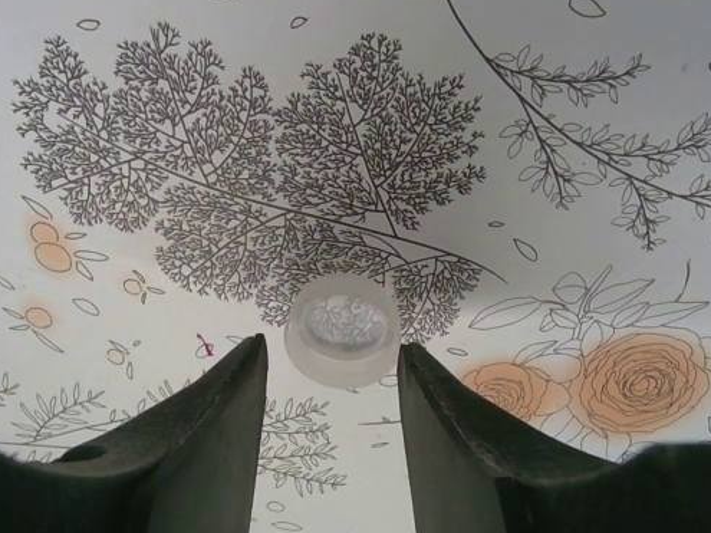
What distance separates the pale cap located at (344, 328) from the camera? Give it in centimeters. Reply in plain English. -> In camera coordinates, the pale cap located at (344, 328) has a depth of 16.8cm.
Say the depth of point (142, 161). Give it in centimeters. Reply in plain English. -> Point (142, 161) is at a depth of 14.8cm.
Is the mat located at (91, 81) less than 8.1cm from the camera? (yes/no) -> No
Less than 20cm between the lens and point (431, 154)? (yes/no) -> Yes
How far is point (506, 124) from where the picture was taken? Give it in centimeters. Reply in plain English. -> The distance between the lens and point (506, 124) is 13.8cm.
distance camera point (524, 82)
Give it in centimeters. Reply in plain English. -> Point (524, 82) appears at a camera distance of 13.3cm.
